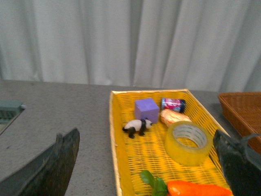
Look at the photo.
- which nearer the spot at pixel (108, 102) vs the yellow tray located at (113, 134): The yellow tray located at (113, 134).
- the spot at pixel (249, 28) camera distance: 61.9 centimetres.
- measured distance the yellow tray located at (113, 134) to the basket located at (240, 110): 50.2 centimetres.
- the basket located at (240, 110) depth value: 59.9 centimetres.
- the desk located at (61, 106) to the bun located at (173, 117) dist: 38.8 centimetres.
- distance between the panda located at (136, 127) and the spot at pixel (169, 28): 39.7 centimetres.
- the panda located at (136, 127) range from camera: 45.0 centimetres.
